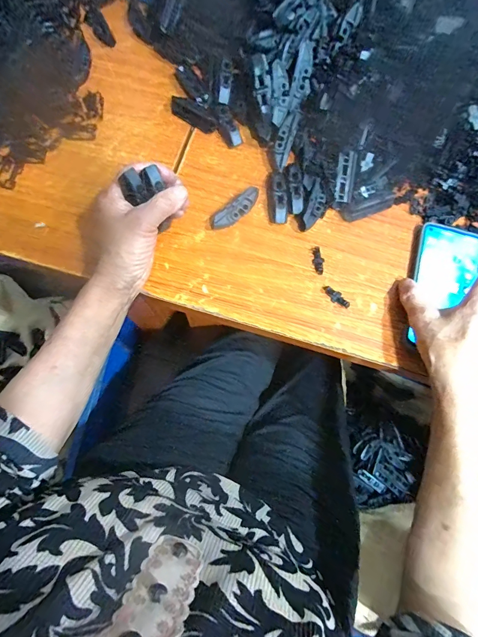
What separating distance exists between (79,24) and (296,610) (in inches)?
28.67

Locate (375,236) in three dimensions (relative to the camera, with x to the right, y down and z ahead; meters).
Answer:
(0.170, -0.102, 0.432)

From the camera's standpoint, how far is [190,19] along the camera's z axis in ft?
1.497

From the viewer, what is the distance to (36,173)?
0.437 metres

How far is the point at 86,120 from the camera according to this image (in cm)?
45.7

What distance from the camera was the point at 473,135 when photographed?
16.10 inches

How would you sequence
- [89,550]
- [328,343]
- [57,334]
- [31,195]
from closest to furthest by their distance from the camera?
[89,550]
[57,334]
[328,343]
[31,195]

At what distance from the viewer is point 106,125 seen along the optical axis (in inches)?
18.14

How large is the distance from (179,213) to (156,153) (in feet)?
0.401

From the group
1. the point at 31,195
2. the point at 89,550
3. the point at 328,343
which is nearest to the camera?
the point at 89,550

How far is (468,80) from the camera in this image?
1.271 ft

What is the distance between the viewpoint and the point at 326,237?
0.424 m

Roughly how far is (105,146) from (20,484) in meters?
0.401

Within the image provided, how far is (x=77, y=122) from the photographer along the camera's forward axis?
1.491 feet

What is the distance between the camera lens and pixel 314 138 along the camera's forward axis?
17.08 inches

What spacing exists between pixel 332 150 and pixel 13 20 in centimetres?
45.2

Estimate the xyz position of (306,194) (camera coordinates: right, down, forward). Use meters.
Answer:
(0.082, -0.151, 0.419)

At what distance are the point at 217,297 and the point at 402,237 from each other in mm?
244

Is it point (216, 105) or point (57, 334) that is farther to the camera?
point (216, 105)

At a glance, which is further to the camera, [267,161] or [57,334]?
[267,161]

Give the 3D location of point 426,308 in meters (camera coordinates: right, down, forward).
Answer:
(0.197, -0.011, 0.363)

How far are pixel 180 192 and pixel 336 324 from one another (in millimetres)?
226

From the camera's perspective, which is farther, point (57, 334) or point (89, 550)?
point (57, 334)
